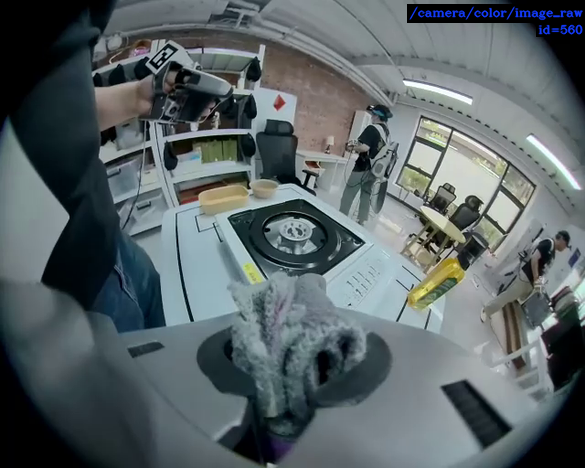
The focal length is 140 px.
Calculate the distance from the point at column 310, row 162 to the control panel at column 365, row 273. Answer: About 2.56 m
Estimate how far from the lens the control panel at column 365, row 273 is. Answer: About 0.22 m
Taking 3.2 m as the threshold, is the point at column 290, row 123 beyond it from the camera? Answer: No
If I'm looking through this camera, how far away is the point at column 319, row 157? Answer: About 2.29 m
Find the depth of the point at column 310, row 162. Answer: About 2.34 m
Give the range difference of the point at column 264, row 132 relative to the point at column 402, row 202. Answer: About -2.22 m
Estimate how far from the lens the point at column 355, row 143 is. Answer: About 1.33 m
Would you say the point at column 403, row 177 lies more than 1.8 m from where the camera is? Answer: Yes
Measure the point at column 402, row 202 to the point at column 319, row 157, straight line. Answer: About 3.08 m
